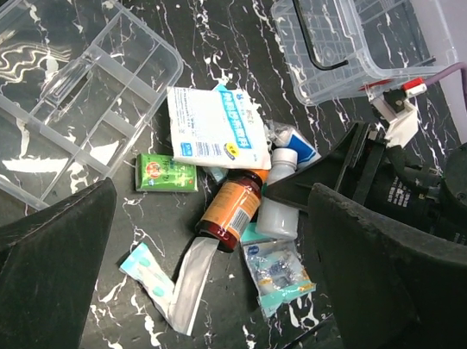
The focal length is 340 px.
**After a horizontal flip of this photo, the gripper would be on which side of the white bottle seen at <278, 218>: right or left?**
right

**If the gripper is at the image centre, which way, left or right, must it move in the image to reach the green box seen at <160, 174>?**
left

**Assuming x increases rightward, does the green box seen at <160, 174> have a smaller x-coordinate than the image's centre pixel?**
yes

